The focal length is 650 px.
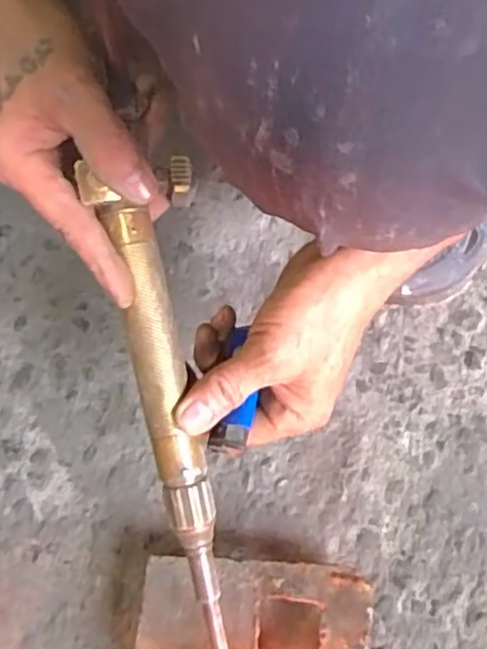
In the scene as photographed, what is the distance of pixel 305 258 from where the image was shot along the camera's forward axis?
1.155 ft

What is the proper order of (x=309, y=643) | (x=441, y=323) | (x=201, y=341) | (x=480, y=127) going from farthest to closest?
(x=441, y=323) > (x=309, y=643) > (x=201, y=341) > (x=480, y=127)

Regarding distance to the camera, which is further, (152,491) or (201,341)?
(152,491)

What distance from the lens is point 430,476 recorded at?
1.480 feet

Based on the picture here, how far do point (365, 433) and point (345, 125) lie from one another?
0.367m

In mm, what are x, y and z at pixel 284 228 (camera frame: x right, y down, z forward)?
(35, -80, 537)

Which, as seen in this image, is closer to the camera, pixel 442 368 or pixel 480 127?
pixel 480 127

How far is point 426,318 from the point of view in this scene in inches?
19.14

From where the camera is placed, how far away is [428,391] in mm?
470

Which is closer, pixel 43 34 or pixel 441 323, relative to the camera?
pixel 43 34

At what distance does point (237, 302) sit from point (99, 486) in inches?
6.86

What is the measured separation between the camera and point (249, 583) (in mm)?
430

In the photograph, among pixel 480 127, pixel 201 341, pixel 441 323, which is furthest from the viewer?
pixel 441 323

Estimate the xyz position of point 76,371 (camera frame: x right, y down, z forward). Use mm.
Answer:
(-133, 37, 533)

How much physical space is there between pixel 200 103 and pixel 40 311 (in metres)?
0.443

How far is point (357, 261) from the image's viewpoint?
0.336m

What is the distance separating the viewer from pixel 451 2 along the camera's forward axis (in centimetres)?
11.2

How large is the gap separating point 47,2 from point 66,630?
409 millimetres

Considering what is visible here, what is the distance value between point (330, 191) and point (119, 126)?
0.640 ft

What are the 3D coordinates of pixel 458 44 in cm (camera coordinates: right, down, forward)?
(3.9, -5.1, 11.5)

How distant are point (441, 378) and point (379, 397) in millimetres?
48

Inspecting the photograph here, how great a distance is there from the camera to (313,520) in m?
0.460

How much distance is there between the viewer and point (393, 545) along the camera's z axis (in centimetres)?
44.6
